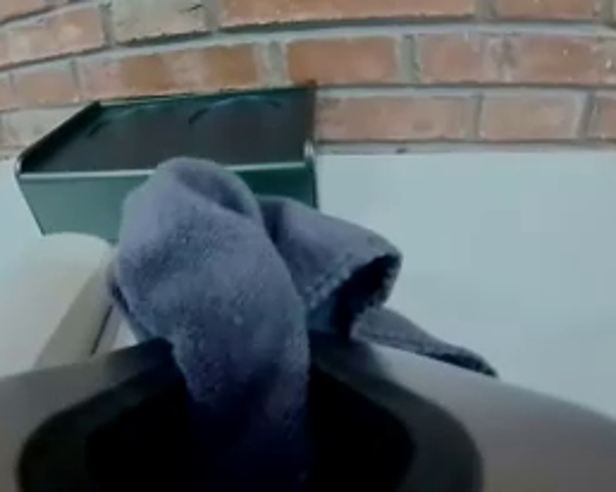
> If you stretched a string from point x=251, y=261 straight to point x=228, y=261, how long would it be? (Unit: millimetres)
5 millimetres
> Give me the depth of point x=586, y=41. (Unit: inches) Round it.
10 inches
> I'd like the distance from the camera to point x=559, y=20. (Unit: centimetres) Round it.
25 centimetres
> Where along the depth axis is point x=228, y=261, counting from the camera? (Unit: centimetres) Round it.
8 centimetres
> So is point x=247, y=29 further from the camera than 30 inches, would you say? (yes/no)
no
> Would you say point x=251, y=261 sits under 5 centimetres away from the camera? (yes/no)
no
